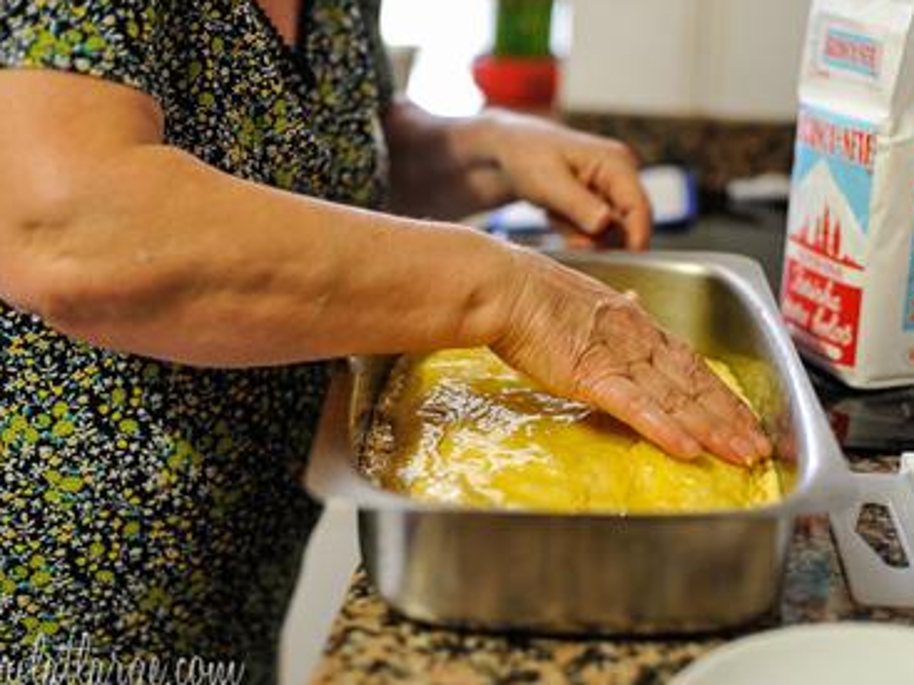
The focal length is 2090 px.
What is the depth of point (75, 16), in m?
1.161
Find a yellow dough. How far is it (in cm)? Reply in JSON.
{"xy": [539, 449], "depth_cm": 127.5}
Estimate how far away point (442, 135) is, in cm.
171.7
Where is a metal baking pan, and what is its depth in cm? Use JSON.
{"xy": [623, 546], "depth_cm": 109.7}
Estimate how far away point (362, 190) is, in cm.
153.1
